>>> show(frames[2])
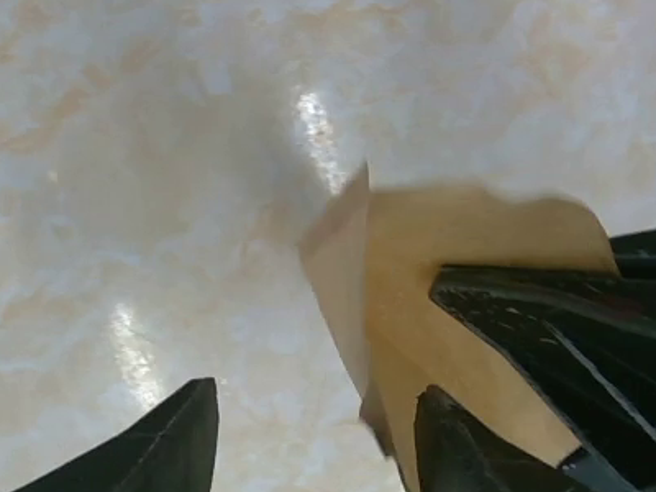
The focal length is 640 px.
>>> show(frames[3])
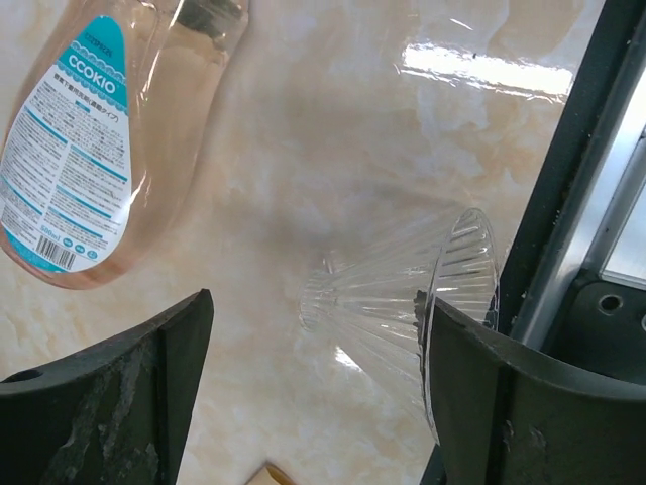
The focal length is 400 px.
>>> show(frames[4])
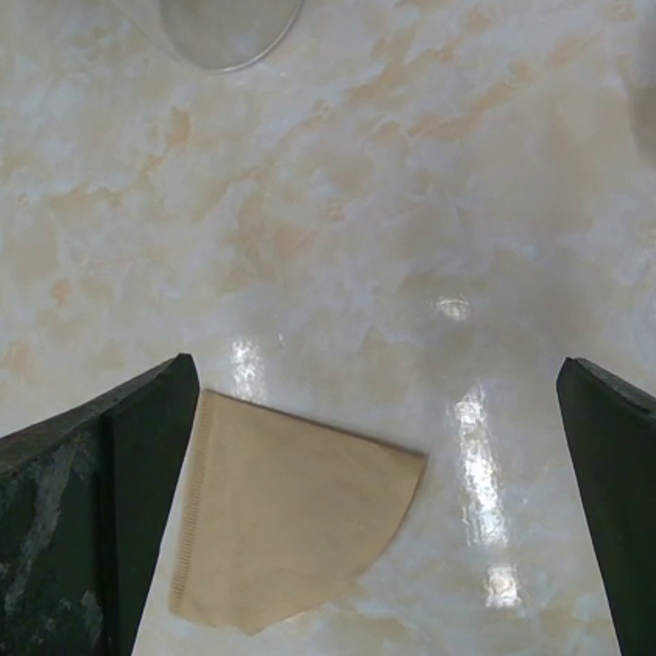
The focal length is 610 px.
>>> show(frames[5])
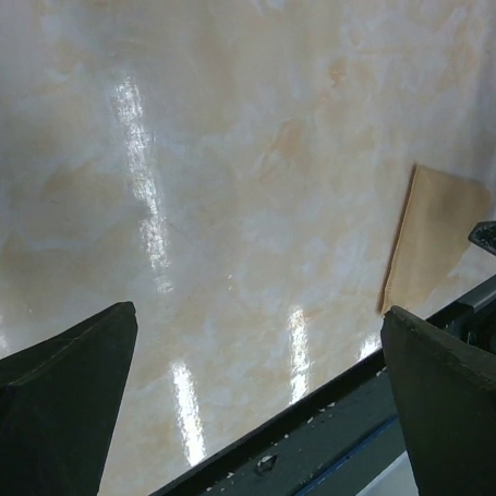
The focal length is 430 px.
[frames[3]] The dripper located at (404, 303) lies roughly 7.9 cm from the fingertips.
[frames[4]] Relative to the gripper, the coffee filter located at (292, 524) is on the left.
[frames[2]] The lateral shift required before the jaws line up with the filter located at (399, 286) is 2.4 cm right.
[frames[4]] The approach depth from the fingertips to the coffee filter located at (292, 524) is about 1.9 cm.
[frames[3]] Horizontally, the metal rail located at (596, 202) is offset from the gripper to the right.
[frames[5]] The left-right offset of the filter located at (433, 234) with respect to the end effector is 14.1 cm right.
